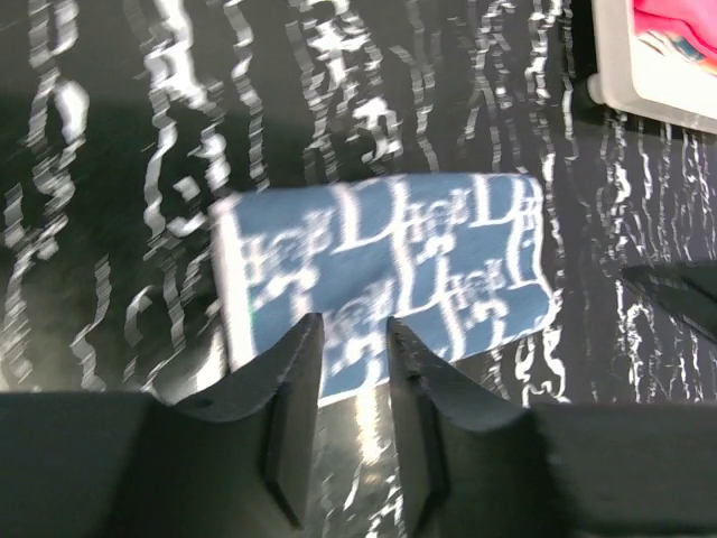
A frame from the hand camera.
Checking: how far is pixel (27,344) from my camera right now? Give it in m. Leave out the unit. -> 0.203
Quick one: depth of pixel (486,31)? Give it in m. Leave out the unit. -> 0.367
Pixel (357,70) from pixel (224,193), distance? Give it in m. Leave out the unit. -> 0.131
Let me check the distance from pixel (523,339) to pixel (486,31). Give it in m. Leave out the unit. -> 0.264
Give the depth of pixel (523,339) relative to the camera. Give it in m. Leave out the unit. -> 0.379
